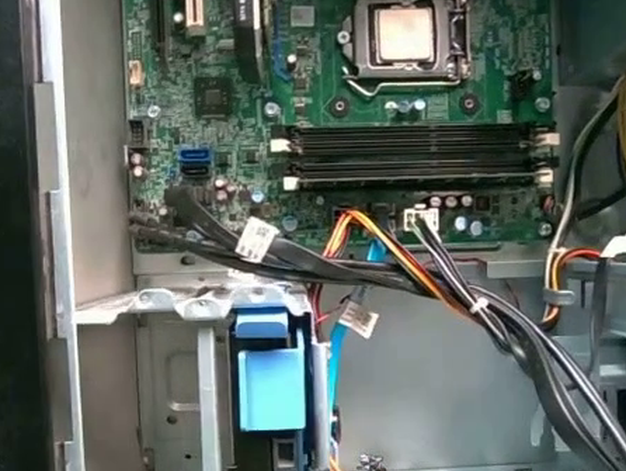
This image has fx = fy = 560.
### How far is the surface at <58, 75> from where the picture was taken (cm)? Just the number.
17

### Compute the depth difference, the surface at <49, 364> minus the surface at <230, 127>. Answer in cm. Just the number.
-16

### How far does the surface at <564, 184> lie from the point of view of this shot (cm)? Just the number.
33

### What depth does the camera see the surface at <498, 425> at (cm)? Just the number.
34

